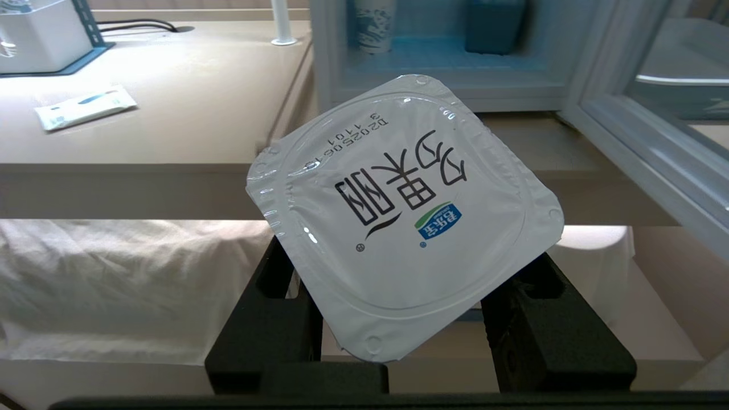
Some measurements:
The camera is separated from the mini fridge seen at [433, 62] by 57 centimetres.
The point at [152, 187] sits 49 centimetres from the camera.
The extra depth of the point at [202, 53] over the point at [453, 73] is 24 centimetres.
The range from the camera to the point at [579, 153] is 48 centimetres.
Of the point at [178, 260] and the point at [225, 177], the one with the larger depth is the point at [178, 260].
